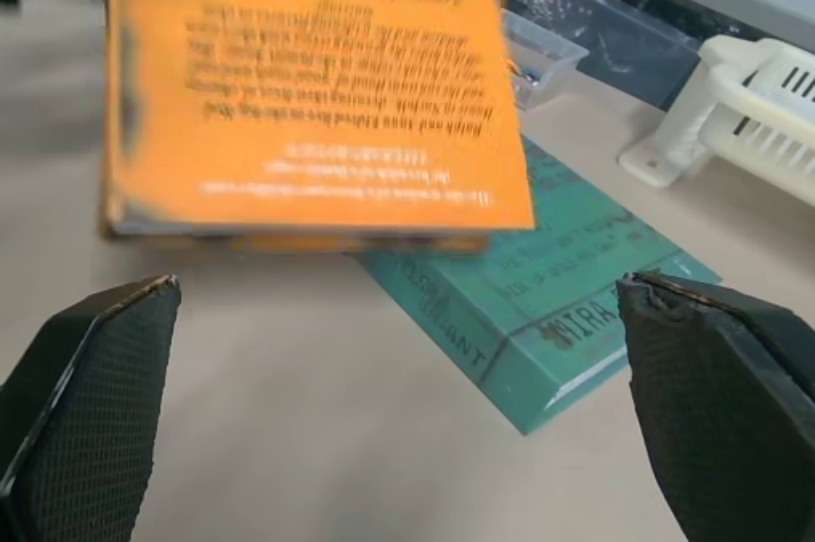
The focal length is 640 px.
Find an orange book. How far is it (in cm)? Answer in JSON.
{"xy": [308, 82], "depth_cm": 22.6}
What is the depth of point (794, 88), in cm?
60.5
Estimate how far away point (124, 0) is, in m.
0.210
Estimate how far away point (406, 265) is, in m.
0.294
